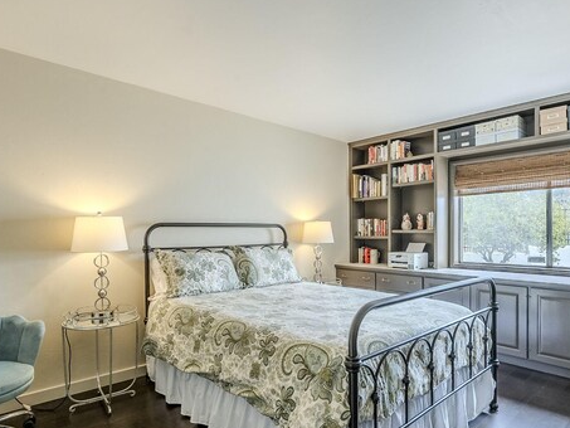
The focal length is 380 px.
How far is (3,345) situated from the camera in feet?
8.11

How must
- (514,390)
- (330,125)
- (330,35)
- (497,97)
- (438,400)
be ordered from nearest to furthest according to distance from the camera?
(438,400)
(330,35)
(514,390)
(497,97)
(330,125)

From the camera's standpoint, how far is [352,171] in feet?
18.0

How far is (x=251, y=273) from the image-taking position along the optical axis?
3.57 metres

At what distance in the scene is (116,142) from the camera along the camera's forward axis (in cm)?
329

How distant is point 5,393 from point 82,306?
993 millimetres

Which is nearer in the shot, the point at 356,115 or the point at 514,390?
the point at 514,390

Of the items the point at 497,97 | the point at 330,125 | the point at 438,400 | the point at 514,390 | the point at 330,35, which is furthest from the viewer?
the point at 330,125

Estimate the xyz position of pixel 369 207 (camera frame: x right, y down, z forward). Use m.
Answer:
(1.25, -0.09, 5.57)

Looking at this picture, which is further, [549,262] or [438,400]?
[549,262]

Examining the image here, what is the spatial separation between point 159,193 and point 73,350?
1499 millimetres

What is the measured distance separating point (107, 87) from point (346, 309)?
8.77ft

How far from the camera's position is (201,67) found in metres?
3.00

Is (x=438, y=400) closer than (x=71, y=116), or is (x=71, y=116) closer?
(x=438, y=400)

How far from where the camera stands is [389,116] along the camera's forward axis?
4.23 metres

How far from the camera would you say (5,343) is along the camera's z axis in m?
2.47

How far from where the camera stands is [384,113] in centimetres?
413

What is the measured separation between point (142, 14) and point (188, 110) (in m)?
1.46

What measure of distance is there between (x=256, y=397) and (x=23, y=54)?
2.93m

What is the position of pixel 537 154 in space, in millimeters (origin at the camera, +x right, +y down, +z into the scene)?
(2603, -608, 3901)

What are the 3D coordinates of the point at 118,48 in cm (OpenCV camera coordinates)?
(-117, -116, 272)

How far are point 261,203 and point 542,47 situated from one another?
2844 mm

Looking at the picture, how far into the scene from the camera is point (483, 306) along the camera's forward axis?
3.71 metres
